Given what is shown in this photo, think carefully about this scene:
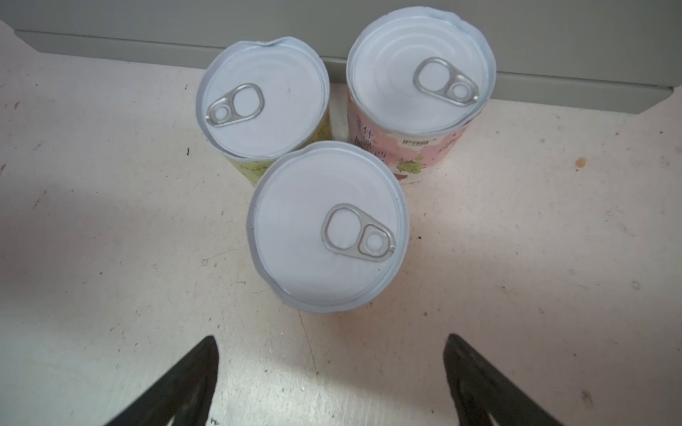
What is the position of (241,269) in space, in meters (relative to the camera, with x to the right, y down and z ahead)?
(-0.061, 0.038, 0.171)

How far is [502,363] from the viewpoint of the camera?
14.1cm

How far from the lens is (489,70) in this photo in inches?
4.74

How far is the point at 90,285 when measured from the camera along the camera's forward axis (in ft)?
0.59

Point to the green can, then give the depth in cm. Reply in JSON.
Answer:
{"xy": [262, 99], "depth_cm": 13.0}

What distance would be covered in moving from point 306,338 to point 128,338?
127 millimetres

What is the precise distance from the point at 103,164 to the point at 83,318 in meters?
0.12

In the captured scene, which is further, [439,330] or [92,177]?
[92,177]

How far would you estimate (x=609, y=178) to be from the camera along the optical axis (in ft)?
0.52

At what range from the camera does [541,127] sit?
173 millimetres

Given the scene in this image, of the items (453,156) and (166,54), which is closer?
(453,156)

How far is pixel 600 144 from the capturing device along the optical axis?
0.544 feet

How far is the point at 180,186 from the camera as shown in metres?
0.19

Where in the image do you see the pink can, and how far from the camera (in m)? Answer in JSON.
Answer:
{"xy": [420, 70], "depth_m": 0.125}

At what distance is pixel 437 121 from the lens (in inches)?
4.69

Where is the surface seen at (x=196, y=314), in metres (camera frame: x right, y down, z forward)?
(-0.091, 0.066, 0.166)

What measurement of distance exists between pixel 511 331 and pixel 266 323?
153mm

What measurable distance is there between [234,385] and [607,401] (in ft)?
0.71

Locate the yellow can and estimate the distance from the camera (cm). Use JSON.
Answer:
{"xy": [327, 228], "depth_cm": 11.0}

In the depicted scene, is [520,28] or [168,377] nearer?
[168,377]
